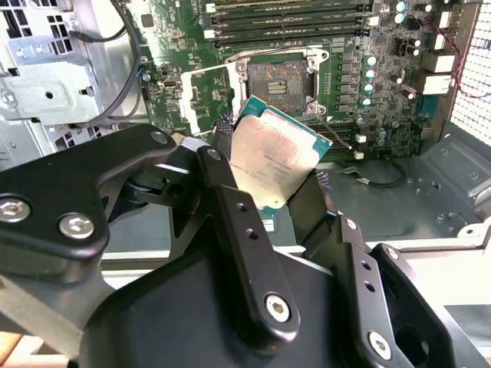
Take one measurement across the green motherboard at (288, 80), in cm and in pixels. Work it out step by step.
Physical size ≈ 26.9 cm
Edges: (149, 80), (410, 80)
Apparent size = 410 - 149 = 261 px
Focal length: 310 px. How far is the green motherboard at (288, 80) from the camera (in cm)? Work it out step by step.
Distance = focal length · physical size / apparent size = 310 · 26.9 / 261 = 32.0 cm
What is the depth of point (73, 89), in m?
0.241
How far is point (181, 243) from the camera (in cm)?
10.4
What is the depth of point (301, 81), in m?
0.310
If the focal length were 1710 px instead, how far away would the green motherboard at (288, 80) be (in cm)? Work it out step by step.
Distance = focal length · physical size / apparent size = 1710 · 26.9 / 261 = 176.2 cm
